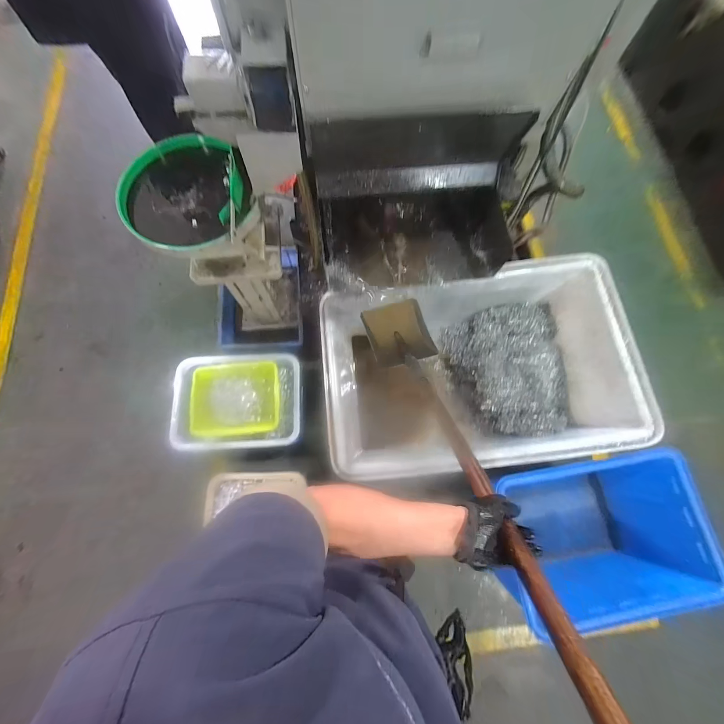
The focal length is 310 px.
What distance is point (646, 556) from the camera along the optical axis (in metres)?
1.121

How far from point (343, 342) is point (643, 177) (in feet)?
6.854

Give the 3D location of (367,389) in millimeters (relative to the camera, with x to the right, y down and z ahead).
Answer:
(29, 135, 1483)

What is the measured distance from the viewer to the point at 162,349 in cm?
150.0

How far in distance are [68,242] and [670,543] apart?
2662mm

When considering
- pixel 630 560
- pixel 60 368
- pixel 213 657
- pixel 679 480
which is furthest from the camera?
pixel 60 368

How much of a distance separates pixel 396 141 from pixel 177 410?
1195mm

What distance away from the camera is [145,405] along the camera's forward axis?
4.865 ft

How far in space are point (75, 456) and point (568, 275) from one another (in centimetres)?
223.7

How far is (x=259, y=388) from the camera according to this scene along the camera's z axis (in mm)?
1221

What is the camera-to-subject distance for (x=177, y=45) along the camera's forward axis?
106.4 cm

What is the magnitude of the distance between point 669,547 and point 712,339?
1130mm

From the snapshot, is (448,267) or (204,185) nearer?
(204,185)

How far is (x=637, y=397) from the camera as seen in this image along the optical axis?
994 millimetres

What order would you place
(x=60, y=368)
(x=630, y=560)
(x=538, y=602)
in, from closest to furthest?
(x=538, y=602) → (x=630, y=560) → (x=60, y=368)

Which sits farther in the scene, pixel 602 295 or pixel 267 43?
pixel 602 295

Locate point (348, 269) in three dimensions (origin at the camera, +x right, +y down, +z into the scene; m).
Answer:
(-0.046, -0.320, 1.058)

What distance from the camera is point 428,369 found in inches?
54.69

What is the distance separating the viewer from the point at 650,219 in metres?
1.616

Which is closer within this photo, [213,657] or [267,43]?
[213,657]

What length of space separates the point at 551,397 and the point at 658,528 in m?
0.570

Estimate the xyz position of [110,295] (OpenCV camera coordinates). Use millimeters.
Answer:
(-1164, -305, 1411)

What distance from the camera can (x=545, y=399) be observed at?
1.114 meters
